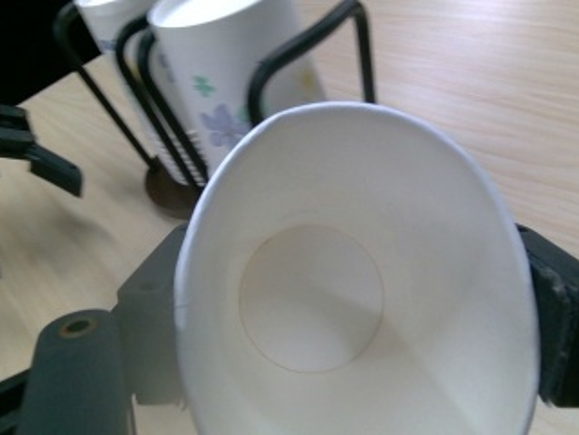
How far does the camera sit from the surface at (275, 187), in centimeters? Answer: 9.7 cm, roughly.
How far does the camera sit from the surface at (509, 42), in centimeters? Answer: 31.4 cm, roughly.
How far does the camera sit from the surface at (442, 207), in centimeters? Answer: 8.8 cm, roughly.
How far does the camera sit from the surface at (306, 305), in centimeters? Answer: 12.8 cm, roughly.
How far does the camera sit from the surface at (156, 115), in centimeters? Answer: 22.5 cm, roughly.
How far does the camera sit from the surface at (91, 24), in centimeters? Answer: 21.6 cm, roughly.
